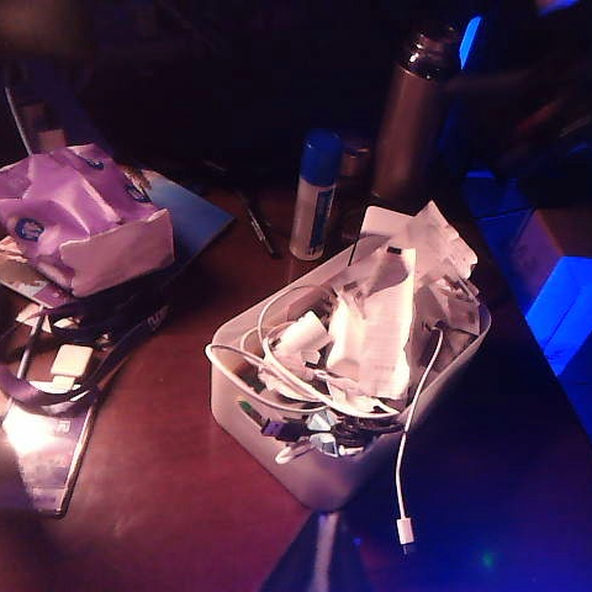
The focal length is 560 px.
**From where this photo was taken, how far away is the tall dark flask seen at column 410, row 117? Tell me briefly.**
It's roughly 25.2 inches from the lens.

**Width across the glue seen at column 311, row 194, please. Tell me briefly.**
Just about 1.5 inches.

